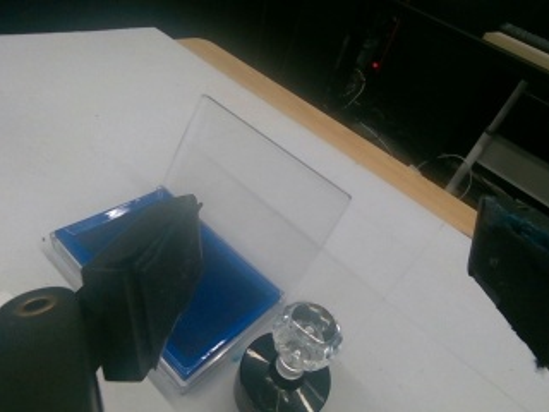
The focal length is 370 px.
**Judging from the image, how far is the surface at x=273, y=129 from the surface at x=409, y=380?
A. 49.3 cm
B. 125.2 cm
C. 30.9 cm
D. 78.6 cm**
C.

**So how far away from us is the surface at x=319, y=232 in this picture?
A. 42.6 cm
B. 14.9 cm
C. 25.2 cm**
C.

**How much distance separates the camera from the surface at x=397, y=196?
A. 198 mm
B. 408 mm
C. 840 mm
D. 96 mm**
B.

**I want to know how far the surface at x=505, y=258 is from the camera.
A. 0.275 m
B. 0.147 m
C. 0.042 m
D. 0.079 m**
D.

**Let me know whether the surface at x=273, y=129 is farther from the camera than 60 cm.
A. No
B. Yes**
A.

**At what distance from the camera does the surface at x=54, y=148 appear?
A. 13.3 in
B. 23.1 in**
A.

